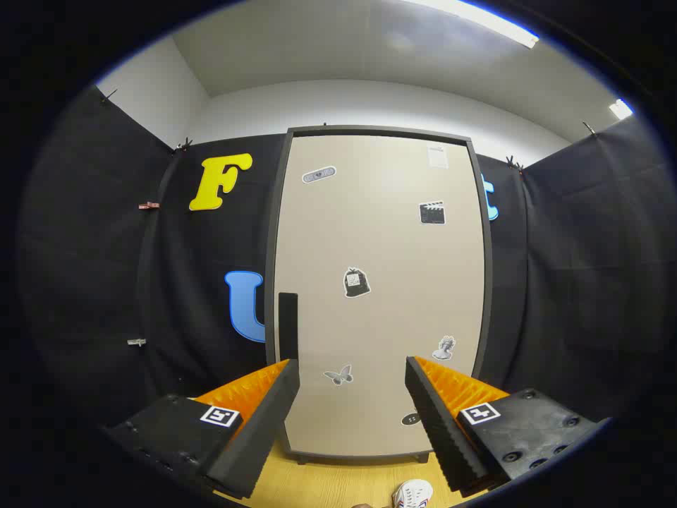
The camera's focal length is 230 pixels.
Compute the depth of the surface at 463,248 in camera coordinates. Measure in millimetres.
341
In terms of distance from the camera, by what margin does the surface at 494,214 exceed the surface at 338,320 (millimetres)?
520
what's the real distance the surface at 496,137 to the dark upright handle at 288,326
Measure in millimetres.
1543
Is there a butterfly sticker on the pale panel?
Yes, there is.
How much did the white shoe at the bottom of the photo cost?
The photo doesn't show what the shoe cost, so I can't tell.
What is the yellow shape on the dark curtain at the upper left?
A letter F
